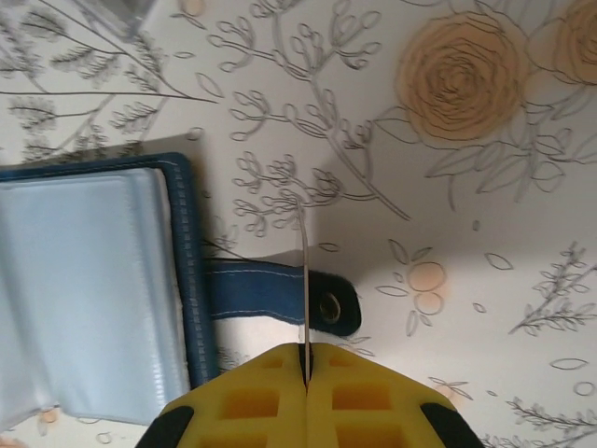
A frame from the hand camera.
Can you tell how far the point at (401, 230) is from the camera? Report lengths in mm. Maybe 125 mm.
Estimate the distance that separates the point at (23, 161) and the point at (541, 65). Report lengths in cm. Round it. The distance is about 18 cm.
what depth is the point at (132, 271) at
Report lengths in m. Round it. I'd estimate 0.13 m.
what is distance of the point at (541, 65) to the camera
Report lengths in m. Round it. That's 0.11 m.
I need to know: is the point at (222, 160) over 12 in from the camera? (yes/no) no
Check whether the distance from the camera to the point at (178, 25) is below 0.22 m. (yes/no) yes
